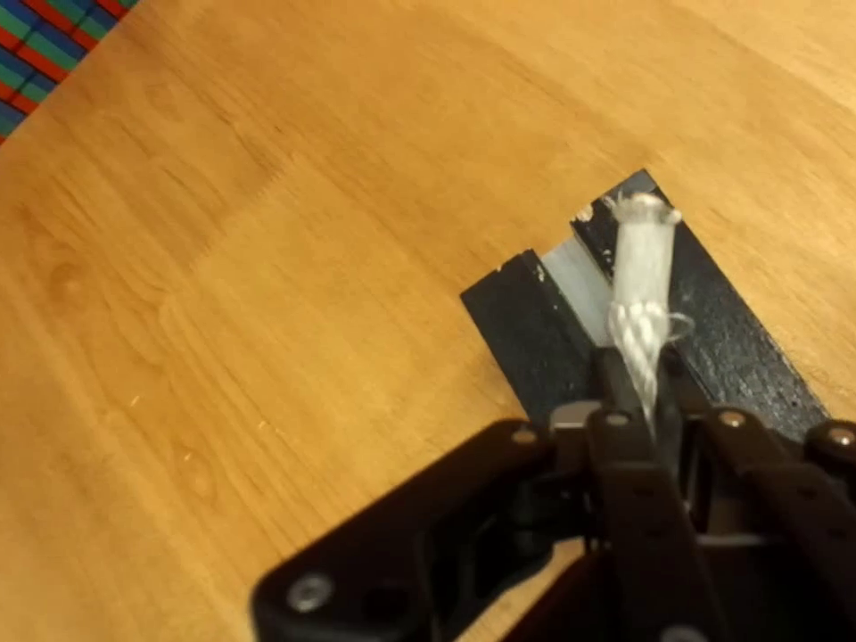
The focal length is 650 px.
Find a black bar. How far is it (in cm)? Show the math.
Location: (527, 333)
Edge pixels: (495, 360), (573, 314)
Size in pixels = √((573 − 495)² + (360 − 314)²) = 91 px
Actual size ≈ 2.6 cm
Distance = focal length × actual size / size in pixels = 650 × 2.6 / 91 = 18.6 cm
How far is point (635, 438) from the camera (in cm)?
12.1
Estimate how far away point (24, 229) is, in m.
0.326
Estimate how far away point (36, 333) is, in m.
0.308
